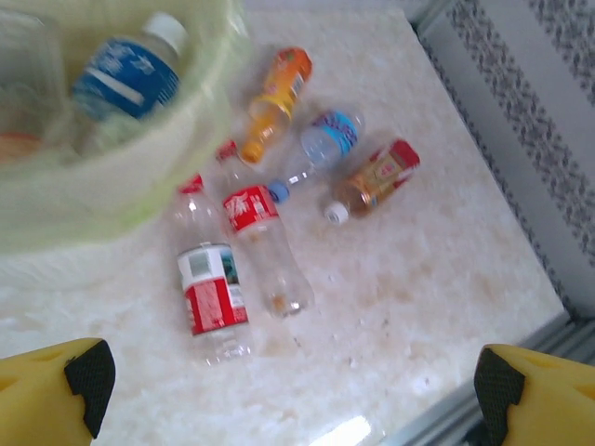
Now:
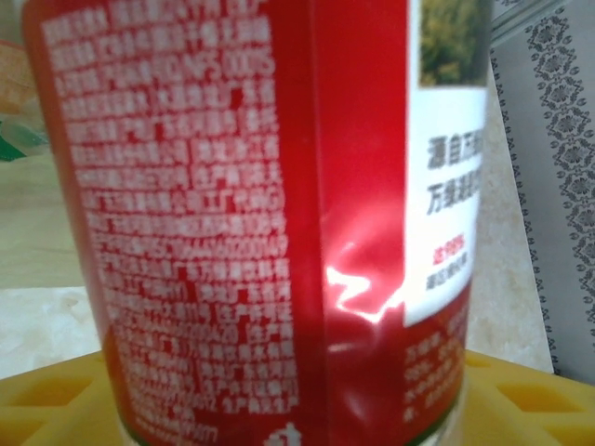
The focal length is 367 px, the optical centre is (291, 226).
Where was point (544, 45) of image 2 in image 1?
[464, 22]
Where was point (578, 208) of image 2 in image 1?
[540, 153]
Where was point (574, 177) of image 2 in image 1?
[527, 127]
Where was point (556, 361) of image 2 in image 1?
[569, 301]
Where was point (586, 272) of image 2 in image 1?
[566, 209]
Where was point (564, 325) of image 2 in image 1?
[564, 264]
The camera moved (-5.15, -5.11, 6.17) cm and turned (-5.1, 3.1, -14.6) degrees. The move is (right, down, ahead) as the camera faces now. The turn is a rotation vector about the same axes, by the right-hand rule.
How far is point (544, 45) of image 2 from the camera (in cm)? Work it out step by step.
Match in image 1: (464, 22)
Lens distortion: small
With the camera's turn undone = (464, 22) rotated by (5.1, -3.1, 14.6) degrees = (499, 34)
Disparity in x = 499 - 544 = -45 px
Pixels from centre = 499 - 291 = 208 px
Depth = (focal length * move right - pixels from centre * move ahead) / disparity = (367 * (-5.15) - 208 * 6.17) / (-45) = (-1890.05 - 1283.36) / (-45) = -3173.41 / (-45) = 70.5 cm
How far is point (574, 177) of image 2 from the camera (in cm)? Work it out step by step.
Match in image 1: (527, 127)
Lens distortion: small
With the camera's turn undone = (527, 127) rotated by (5.1, -3.1, 14.6) degrees = (525, 156)
Disparity in x = 525 - 574 = -49 px
Pixels from centre = 525 - 291 = 234 px
Depth = (focal length * move right - pixels from centre * move ahead) / disparity = (367 * (-5.15) - 234 * 6.17) / (-49) = (-1890.05 - 1443.78) / (-49) = -3333.83 / (-49) = 68.0 cm
